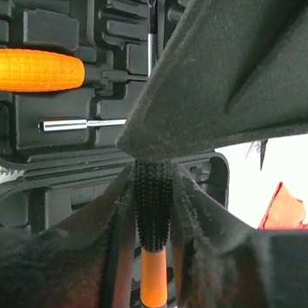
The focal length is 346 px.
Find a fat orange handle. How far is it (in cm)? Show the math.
Position in the image: (35, 70)
Edges: (36, 49), (36, 92)
Apparent span = 92 − 49 = 43 px
Real span ≈ 2.7 cm
Depth = focal length × real span / apparent span = 346 × 2.7 / 43 = 21.7 cm
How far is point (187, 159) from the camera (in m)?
0.320
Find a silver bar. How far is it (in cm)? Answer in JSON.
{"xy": [81, 125], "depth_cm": 24.6}
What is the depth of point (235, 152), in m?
0.435
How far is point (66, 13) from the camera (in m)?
0.237
